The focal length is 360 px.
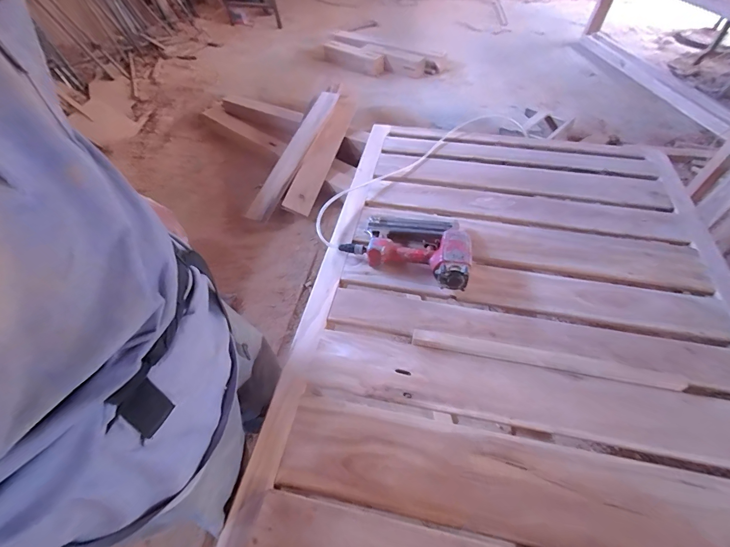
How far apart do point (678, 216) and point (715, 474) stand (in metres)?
0.70

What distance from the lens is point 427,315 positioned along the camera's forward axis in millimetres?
795

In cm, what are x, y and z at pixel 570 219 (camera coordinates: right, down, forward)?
(58.6, -15.5, 102.2)

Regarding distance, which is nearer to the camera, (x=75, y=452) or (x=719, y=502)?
(x=75, y=452)

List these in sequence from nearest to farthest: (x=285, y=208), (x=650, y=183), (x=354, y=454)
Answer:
(x=354, y=454), (x=650, y=183), (x=285, y=208)

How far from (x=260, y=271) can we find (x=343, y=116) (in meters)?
1.09

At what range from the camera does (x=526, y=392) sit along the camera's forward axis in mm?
687

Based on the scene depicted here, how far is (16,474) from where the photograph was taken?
22.8cm

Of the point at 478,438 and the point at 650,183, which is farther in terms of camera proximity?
the point at 650,183

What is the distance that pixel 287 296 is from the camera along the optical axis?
60.98 inches

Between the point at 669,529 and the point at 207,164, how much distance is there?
2608mm

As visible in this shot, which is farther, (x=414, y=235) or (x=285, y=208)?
(x=285, y=208)

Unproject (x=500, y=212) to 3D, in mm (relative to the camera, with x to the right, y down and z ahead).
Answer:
(397, -178, 1051)

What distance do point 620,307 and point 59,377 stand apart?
3.169 ft

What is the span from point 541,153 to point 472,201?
1.149ft

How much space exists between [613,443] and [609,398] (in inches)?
3.30

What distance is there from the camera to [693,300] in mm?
825

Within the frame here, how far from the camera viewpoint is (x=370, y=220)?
38.49 inches

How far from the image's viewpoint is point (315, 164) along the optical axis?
1.95 metres

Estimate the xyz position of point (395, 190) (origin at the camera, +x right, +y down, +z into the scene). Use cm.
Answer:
(9.3, -25.6, 110.0)

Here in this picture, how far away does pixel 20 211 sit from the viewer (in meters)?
0.20

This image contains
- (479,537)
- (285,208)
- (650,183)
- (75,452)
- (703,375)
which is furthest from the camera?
(285,208)

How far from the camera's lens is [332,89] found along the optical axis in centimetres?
215.3
